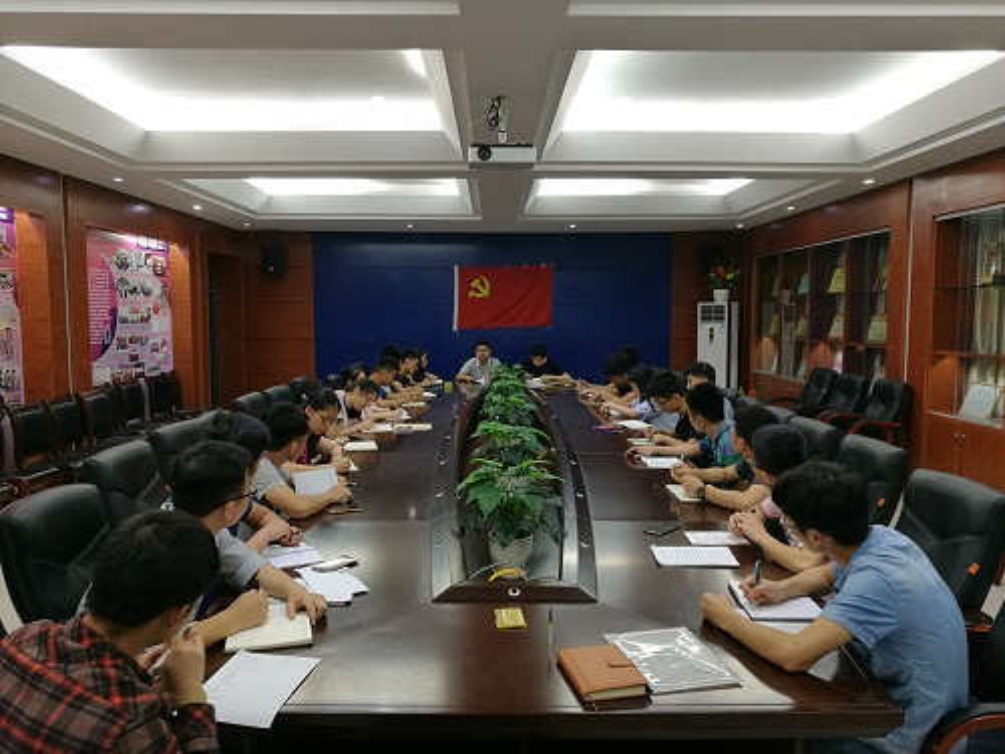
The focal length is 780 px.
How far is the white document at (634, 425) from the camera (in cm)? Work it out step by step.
Endpoints: (613, 423), (651, 425)
Real span: about 28.5 cm
Span in the image = sqrt((651 - 613)^2 + (425 - 423)^2) = 38 px
Depth = focal length * real span / span in the image = 780 * 28.5 / 38 = 585.0 cm
